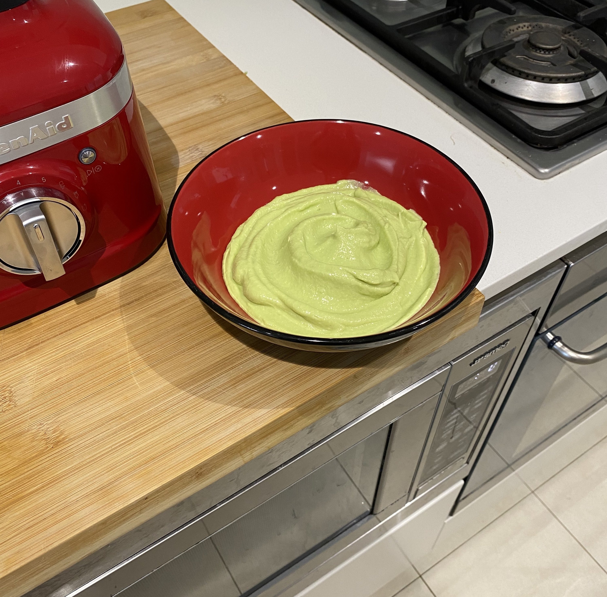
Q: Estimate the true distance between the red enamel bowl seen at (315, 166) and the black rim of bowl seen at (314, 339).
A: 19.1 centimeters
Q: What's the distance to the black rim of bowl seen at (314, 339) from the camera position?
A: 57.6 centimeters
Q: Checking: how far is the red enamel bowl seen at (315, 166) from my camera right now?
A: 71.3 centimeters
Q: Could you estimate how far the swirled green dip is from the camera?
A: 64.0 centimeters
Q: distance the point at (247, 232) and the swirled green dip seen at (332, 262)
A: 7.7 centimeters
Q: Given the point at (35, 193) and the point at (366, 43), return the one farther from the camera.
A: the point at (366, 43)
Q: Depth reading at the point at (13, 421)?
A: 60.9 centimeters
